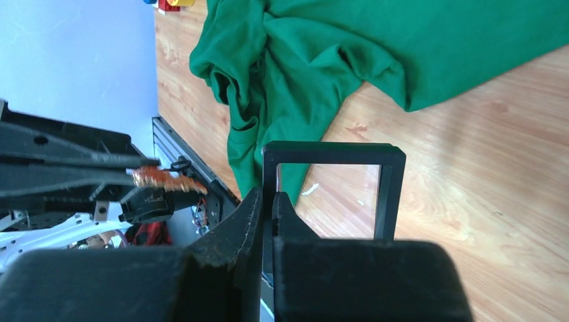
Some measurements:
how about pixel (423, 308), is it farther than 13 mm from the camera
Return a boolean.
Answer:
true
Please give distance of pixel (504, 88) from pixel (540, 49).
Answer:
2.6 cm
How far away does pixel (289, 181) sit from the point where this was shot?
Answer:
34.3 cm
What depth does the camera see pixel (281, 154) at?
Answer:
13.8 cm
